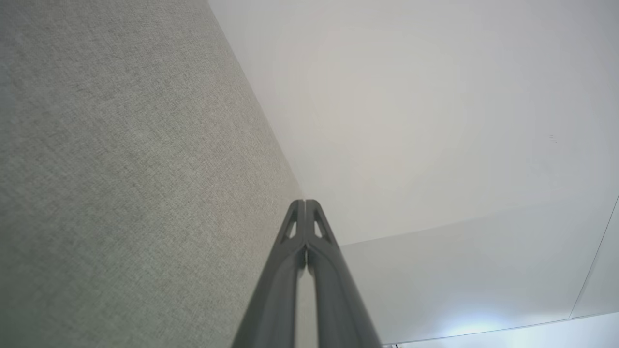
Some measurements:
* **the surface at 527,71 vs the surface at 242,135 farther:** The surface at 527,71
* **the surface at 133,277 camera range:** 14.2 centimeters
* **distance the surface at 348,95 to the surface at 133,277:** 57.1 centimeters
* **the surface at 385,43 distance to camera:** 52.0 centimeters
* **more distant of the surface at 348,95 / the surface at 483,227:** The surface at 483,227
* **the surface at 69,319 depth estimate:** 11.0 centimeters
